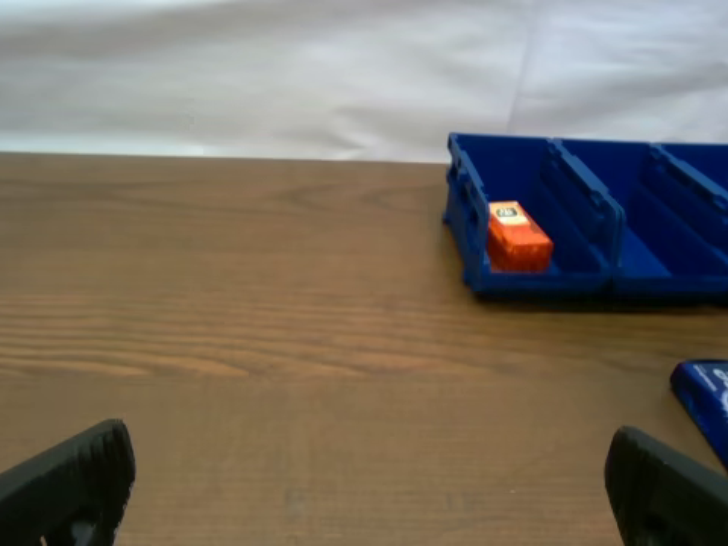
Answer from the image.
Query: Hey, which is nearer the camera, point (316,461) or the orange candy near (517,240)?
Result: Point (316,461)
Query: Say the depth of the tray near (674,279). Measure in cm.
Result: 37.2cm
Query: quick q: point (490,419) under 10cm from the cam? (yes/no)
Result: No
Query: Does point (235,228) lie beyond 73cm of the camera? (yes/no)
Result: No
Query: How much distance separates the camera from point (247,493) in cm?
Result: 24.8cm
